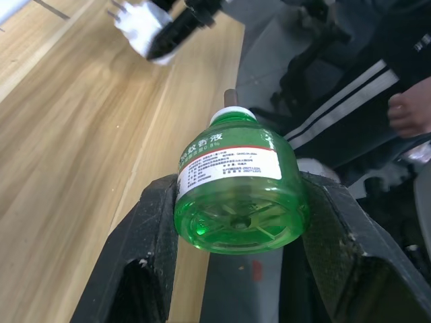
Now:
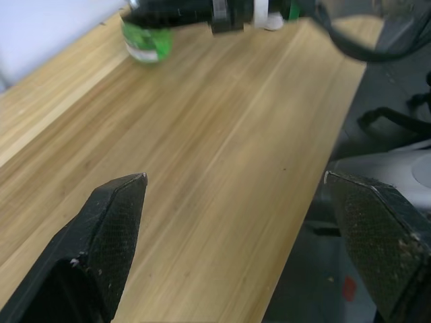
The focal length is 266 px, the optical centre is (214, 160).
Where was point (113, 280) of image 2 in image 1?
on the gripper
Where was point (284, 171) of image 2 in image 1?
hidden
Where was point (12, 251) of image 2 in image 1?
out of view
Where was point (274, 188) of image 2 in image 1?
hidden
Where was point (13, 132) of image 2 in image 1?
out of view
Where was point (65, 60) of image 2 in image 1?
out of view
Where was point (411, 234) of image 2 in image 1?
on the gripper
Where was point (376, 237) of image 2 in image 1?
on the gripper
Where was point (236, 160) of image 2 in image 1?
hidden
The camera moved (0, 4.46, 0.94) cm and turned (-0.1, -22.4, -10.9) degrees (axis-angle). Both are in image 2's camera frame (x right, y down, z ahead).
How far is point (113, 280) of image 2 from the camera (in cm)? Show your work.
Match in image 1: it moves with the camera, so can't triangulate
Depth ≈ 6.7 cm
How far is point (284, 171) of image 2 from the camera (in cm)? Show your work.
Match in image 1: hidden, so can't triangulate
Depth ≈ 28.7 cm
